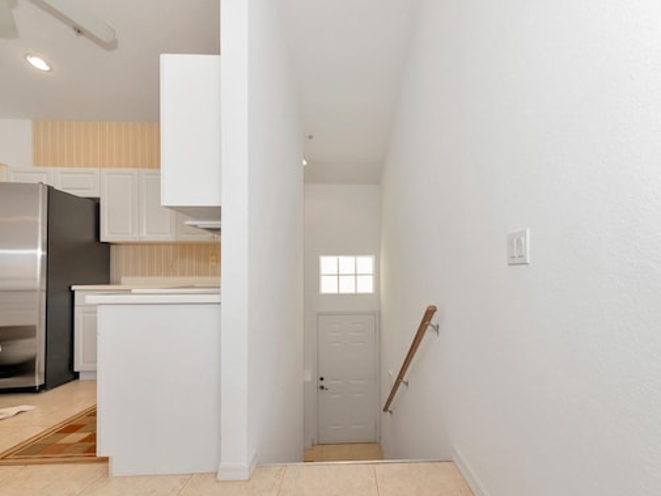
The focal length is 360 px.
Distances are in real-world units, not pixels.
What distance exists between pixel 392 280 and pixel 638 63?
11.6 ft

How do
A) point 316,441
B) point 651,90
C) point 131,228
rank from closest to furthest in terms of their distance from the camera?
point 651,90 → point 131,228 → point 316,441

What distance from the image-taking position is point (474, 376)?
157 cm

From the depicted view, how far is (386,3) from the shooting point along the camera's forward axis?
9.06ft

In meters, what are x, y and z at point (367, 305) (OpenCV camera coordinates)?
(0.58, 0.88, 5.40)

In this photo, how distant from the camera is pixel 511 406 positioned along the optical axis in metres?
1.21

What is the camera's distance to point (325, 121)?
13.5 feet

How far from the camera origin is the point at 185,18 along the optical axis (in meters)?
3.16

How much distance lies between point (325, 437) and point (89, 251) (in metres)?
3.90

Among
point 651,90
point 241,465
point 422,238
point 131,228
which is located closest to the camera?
point 651,90

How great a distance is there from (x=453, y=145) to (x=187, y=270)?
3628mm

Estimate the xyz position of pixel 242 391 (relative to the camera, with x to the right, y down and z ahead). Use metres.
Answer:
(-0.41, 0.68, 1.72)

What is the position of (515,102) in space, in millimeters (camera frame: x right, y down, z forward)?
(652, -509, 1221)

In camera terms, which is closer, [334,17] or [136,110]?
[334,17]

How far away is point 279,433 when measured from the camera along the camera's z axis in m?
2.51

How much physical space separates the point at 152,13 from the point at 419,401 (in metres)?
3.81

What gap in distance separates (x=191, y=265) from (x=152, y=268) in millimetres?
451

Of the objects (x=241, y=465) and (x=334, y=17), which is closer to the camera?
(x=241, y=465)

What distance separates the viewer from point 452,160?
1.91 m

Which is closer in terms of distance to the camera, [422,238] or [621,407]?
[621,407]

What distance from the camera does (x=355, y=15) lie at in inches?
113

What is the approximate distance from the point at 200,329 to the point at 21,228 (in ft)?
8.58

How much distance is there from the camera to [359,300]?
5396 millimetres
